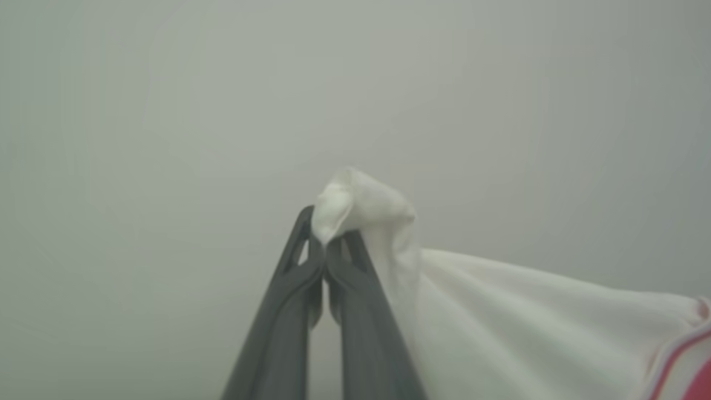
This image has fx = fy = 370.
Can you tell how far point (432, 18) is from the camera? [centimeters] 45.7 cm
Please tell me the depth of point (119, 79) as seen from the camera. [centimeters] 40.2 cm
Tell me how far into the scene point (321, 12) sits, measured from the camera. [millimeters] 429 mm
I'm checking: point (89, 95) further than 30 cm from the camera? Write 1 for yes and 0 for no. 1
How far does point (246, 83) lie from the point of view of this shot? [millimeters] 430 mm
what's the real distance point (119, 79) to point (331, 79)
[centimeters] 24.7 cm
